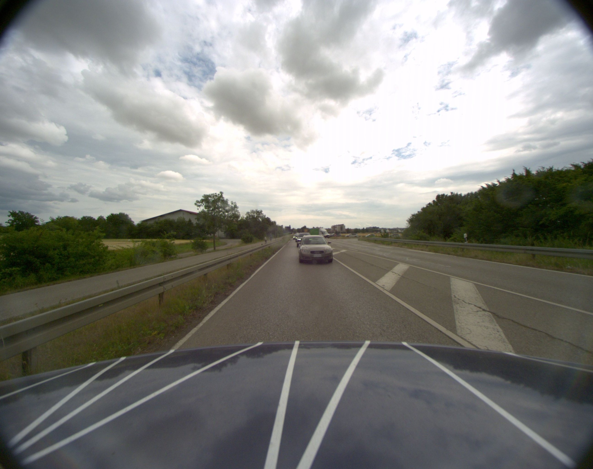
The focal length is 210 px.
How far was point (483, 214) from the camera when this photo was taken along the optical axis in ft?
60.8

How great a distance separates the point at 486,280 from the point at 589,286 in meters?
2.21

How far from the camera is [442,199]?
131ft

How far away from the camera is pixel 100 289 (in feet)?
22.5

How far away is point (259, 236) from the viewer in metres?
54.6

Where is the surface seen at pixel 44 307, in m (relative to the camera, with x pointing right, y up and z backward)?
(-6.25, -1.75, -5.15)

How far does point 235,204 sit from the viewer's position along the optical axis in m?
24.8

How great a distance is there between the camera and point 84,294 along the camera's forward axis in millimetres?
6306

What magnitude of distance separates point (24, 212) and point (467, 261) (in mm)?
99556

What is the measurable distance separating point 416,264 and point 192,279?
9.77 m

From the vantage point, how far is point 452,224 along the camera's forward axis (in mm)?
28783

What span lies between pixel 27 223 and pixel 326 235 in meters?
85.5

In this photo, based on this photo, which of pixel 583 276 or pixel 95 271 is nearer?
pixel 583 276

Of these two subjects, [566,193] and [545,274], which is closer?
[545,274]

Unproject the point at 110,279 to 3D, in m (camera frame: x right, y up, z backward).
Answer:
(-7.57, -1.74, -8.43)

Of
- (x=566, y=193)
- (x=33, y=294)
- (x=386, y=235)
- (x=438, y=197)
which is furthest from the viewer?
(x=438, y=197)

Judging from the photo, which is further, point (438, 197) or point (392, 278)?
point (438, 197)

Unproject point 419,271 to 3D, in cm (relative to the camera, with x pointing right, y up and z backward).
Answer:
(495, -142, -846)

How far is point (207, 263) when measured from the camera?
43.0ft

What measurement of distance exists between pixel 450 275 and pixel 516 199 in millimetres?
15765

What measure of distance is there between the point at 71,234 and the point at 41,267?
194 centimetres

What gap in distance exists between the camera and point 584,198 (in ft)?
44.9

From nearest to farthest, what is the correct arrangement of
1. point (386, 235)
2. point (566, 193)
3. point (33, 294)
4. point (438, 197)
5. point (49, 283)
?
point (33, 294), point (49, 283), point (566, 193), point (386, 235), point (438, 197)
